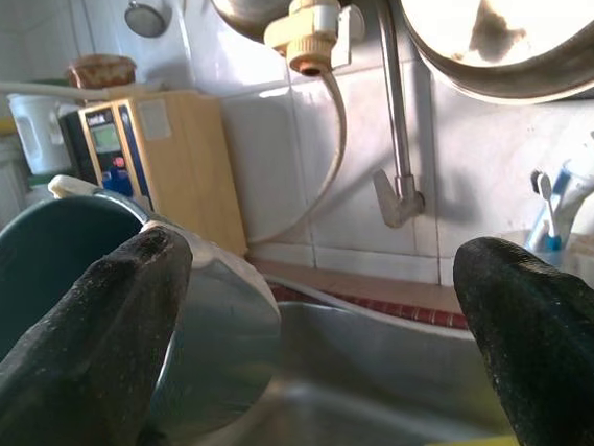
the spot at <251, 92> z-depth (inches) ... 25
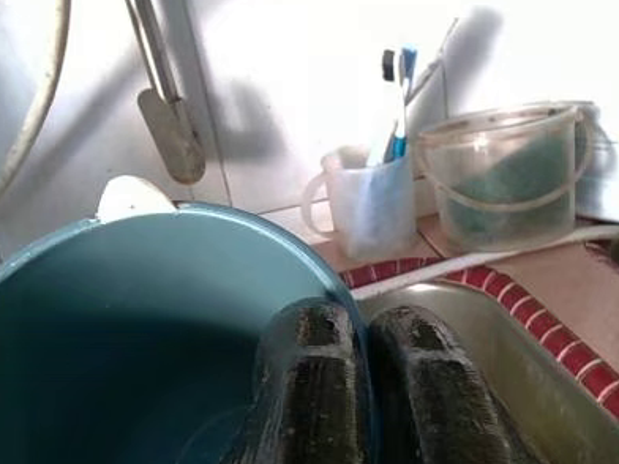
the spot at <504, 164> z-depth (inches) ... 17
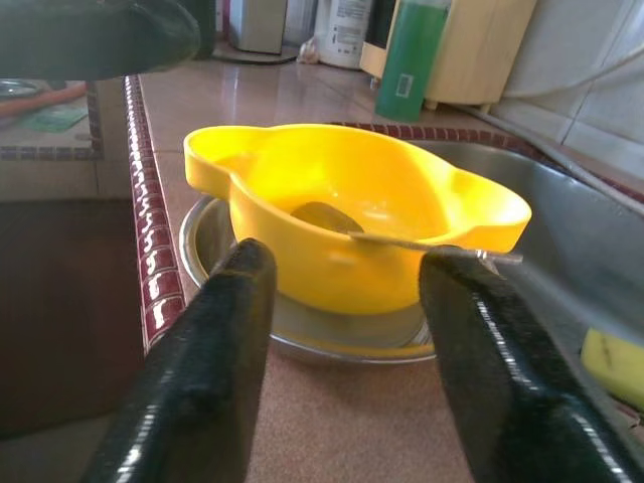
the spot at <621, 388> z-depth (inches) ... 15
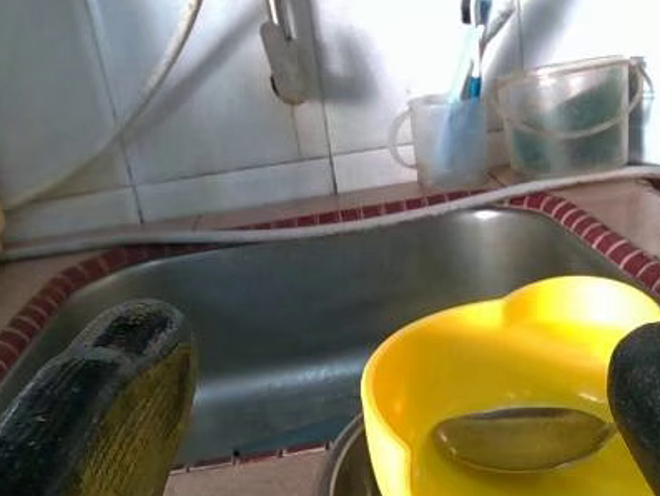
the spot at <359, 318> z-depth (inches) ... 24
